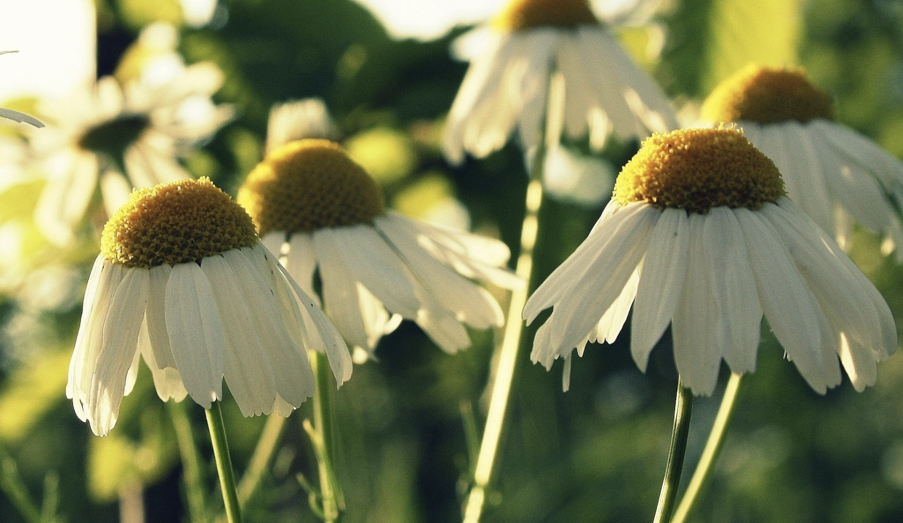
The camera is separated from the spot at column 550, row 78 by 17.0 cm.
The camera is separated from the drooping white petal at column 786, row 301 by 10.8 cm.
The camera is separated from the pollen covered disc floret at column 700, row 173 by 11.5 cm.
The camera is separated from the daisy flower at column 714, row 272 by 11.0 cm.
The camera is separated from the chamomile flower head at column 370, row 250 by 13.5 cm.
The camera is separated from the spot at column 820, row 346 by 10.7 cm.
